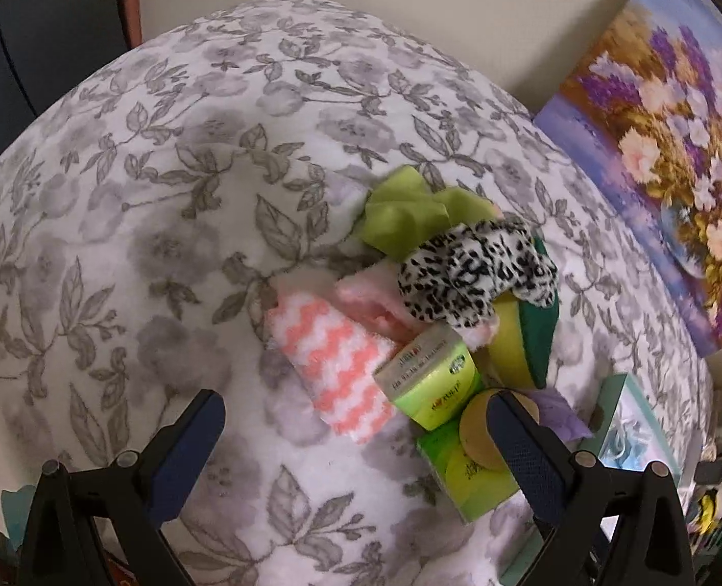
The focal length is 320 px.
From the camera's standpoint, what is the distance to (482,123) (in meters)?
0.316

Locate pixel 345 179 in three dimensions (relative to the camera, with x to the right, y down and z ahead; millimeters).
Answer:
(-11, -86, 227)

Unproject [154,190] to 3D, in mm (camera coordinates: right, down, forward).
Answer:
(-159, -81, 196)

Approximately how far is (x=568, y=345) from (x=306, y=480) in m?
0.247

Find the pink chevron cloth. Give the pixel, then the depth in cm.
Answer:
(335, 364), 15.2 cm

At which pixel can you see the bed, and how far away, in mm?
[151, 208], 192 mm

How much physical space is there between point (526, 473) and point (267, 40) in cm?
47.0

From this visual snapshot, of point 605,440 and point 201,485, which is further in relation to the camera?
point 605,440

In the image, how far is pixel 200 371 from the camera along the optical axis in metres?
0.168

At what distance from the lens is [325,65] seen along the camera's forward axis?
0.950 feet

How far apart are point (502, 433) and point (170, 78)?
0.416 m

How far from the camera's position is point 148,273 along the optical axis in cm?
17.8

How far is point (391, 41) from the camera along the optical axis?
346 millimetres

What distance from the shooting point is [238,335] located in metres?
0.181

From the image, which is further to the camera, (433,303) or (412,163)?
(412,163)

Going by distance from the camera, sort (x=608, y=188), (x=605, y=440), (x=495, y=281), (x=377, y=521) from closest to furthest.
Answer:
1. (x=495, y=281)
2. (x=377, y=521)
3. (x=605, y=440)
4. (x=608, y=188)

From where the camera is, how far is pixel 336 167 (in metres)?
0.240

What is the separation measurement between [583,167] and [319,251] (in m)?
0.415

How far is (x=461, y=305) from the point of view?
0.483 feet
